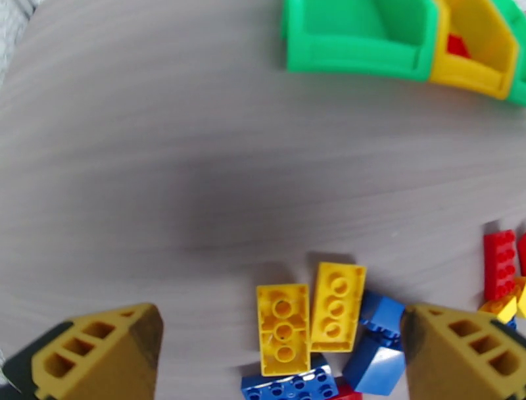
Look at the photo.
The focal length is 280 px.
Q1. Annotating this image, I draw a line starting at the gripper and ending at the blue brick at x=373, y=371. Does it head right or left?
A1. right

Q2. Would panning the wrist camera slightly right bring the blue brick at x=373, y=371 nearer the image centre?
A2. yes

